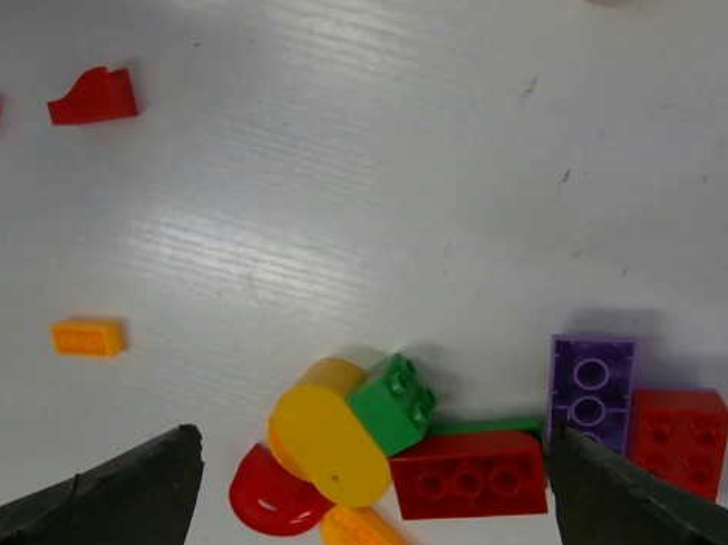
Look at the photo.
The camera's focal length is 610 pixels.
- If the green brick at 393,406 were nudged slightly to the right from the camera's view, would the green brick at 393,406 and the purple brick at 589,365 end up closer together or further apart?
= closer together
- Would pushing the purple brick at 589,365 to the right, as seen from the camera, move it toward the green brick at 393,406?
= no
